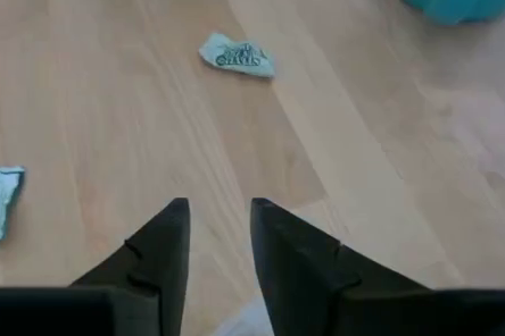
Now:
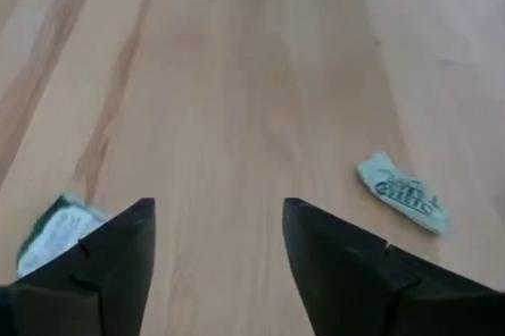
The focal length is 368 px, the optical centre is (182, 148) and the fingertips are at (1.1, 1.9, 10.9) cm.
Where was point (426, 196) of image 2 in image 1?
[255, 52]
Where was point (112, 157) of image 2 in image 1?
[2, 127]
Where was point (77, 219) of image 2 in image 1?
out of view
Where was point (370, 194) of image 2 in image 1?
[213, 68]
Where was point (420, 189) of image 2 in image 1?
[249, 48]
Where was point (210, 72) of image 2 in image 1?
[61, 26]
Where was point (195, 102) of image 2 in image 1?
[55, 57]
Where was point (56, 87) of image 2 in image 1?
out of view
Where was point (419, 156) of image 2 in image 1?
[247, 23]
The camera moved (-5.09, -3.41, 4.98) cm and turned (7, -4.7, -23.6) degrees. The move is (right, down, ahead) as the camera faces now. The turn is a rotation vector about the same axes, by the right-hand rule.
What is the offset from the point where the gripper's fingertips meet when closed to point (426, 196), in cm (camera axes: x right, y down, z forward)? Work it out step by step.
In image 1: (255, 52)
Lens distortion: small
Corrected for the turn = (255, 52) rotated by (-7, 4.7, 23.6) degrees = (308, 139)
Parallax in x = 308 − 426 = -118 px
Pixels from centre = 308 − 182 = 126 px
Depth = (focal length × move right − pixels from centre × move ahead) ÷ parallax = (368 × (-5.09) − 126 × 4.98) ÷ (-118) = (-1873.12 − 627.48) ÷ (-118) = -2500.6 ÷ (-118) = 21.2 cm
Right of the camera = (x − centre x) × depth ÷ focal length = (426 − 182) × 21.2 ÷ 368 = 14.1 cm
Down from the camera = (y − centre y) × depth ÷ focal length = (196 − 148) × 21.2 ÷ 368 = 2.8 cm
Offset = (right, down, depth) − fingertips = (14.1, 2.8, 21.2) − (1.1, 1.9, 10.9) = (13.0, 0.9, 10.3) cm
Between the fingers? no
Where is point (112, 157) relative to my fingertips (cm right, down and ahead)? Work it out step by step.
In image 1: (2, 127)
Lens distortion: small
Corrected for the turn = (2, 127) rotated by (-7, 4.7, 23.6) degrees = (52, 109)
Parallax in x = 52 − 112 = -60 px
Pixels from centre = 52 − 182 = -130 px
Depth = (focal length × move right − pixels from centre × move ahead) ÷ parallax = (368 × (-5.09) − (-130) × 4.98) ÷ (-60) = (-1873.12 − (-647.4)) ÷ (-60) = -1225.72 ÷ (-60) = 20.4 cm
Right of the camera = (x − centre x) × depth ÷ focal length = (112 − 182) × 20.4 ÷ 368 = -3.9 cm
Down from the camera = (y − centre y) × depth ÷ focal length = (157 − 148) × 20.4 ÷ 368 = 0.5 cm
Offset = (right, down, depth) − fingertips = (-3.9, 0.5, 20.4) − (1.1, 1.9, 10.9) = (-5.0, -1.4, 9.5) cm
Between the fingers? no
